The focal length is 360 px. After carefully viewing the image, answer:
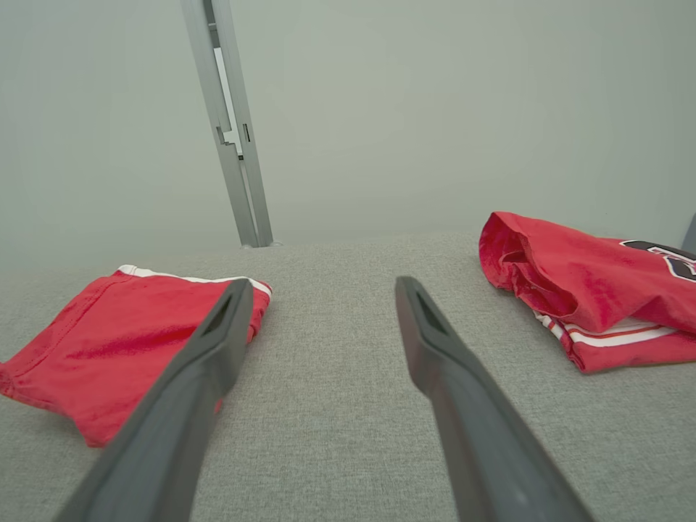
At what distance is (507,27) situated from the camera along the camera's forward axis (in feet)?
2.105

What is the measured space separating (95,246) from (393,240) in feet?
2.457

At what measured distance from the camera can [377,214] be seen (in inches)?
31.35

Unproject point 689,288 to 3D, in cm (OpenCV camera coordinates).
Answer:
(27.4, 2.2, 30.6)

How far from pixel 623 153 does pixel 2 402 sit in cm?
102.5

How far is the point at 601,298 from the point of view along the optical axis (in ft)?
0.948

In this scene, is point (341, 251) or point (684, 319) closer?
point (684, 319)

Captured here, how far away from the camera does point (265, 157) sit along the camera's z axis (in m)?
0.728

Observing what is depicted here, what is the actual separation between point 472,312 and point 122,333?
0.956 ft

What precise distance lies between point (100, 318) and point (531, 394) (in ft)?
1.076

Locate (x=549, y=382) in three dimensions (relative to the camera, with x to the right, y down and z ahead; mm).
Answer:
(138, 84, 261)

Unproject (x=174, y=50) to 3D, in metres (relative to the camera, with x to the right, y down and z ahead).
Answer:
(-0.324, -0.395, 0.626)

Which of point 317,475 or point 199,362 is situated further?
point 317,475

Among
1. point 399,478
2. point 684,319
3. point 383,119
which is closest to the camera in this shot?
point 399,478

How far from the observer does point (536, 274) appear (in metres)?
0.312

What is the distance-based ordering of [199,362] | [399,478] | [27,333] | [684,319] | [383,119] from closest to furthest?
[199,362] < [399,478] < [684,319] < [27,333] < [383,119]

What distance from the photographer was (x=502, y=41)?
0.651 m

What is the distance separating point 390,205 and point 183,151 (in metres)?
0.453

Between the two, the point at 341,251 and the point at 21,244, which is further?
the point at 21,244

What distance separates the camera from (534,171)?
2.510 ft

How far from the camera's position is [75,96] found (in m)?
0.648

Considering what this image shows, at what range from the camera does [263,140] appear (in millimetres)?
711

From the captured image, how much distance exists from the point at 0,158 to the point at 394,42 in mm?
871
